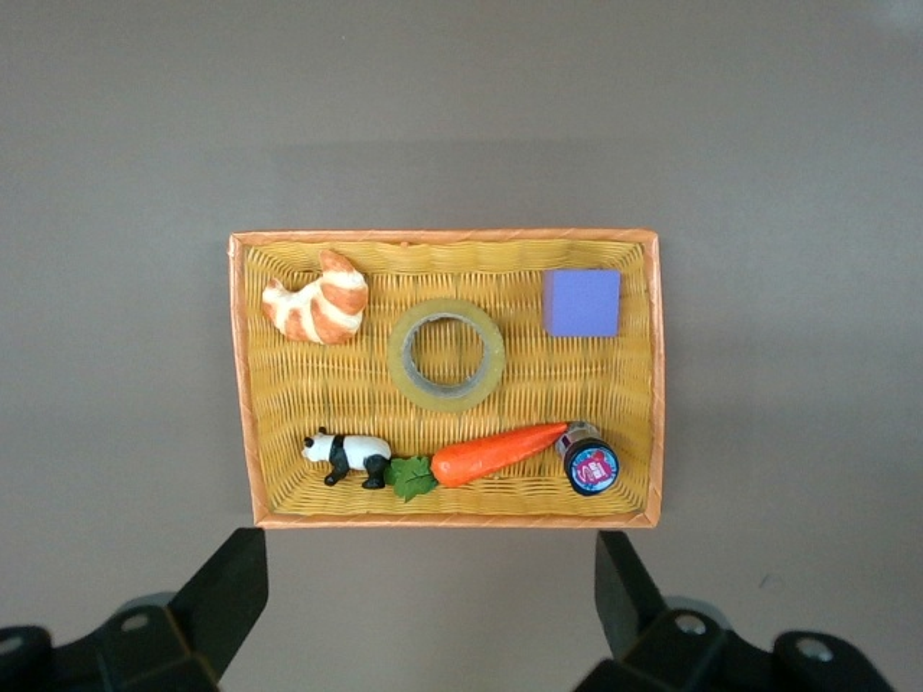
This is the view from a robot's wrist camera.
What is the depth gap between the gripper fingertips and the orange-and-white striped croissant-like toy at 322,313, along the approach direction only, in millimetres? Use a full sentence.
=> Projected onto the approach axis, the distance from the fingertips to the orange-and-white striped croissant-like toy at 322,313 comes to 369 millimetres.
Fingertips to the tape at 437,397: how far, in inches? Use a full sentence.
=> The Euclidean distance from the gripper fingertips to the tape at 437,397 is 14.7 inches.
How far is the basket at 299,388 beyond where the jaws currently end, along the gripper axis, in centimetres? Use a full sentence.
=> Counting only the direction the gripper points, the basket at 299,388 is ahead of the jaw tips by 41.8 centimetres.
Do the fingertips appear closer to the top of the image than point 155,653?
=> Yes.
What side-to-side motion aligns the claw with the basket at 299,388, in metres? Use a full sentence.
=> The sideways correction needed to align the end effector with the basket at 299,388 is 0.164 metres left.
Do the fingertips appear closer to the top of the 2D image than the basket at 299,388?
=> No.
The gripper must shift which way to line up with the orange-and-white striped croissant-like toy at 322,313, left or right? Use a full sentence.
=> Relative to my fingers, the orange-and-white striped croissant-like toy at 322,313 is on my left.
